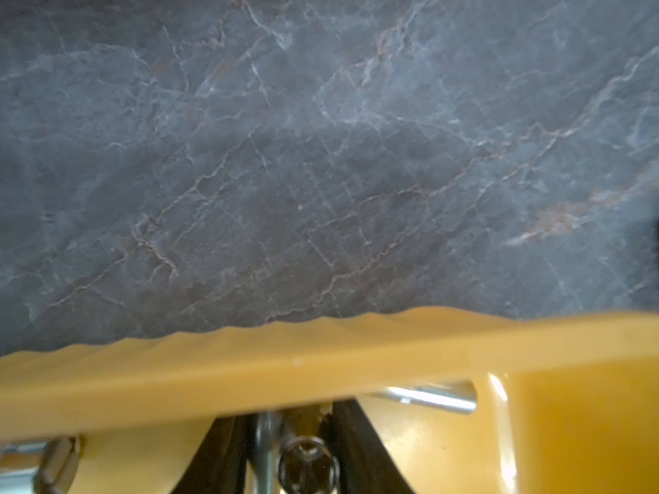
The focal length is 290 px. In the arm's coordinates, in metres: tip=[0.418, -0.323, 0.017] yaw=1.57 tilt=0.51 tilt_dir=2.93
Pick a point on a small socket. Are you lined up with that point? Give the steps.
Small socket: at (307, 467)
Where the gripper would land: (289, 403)
Error right in the image: about 0.001 m
Error up in the image: about -0.003 m
Image right, in the arm's axes = (cos(yaw), sin(yaw)) = (cos(1.57), sin(1.57)) = (0.001, 1.000)
Image up, in the arm's axes = (-sin(yaw), cos(yaw)) = (-1.000, 0.001)
Move = error right * image right + error up * image up = 0.001 * (0.001, 1.000) + (-0.003) * (-1.000, 0.001) = (0.003, 0.001) m
New position = tip + move = (0.418, -0.323) + (0.003, 0.001) = (0.421, -0.322) m
Distance to move = sqrt(0.003^2 + 0.001^2) = 0.003 m
Lined up (within 0.02 m)? 0.003 < 0.02, so yes
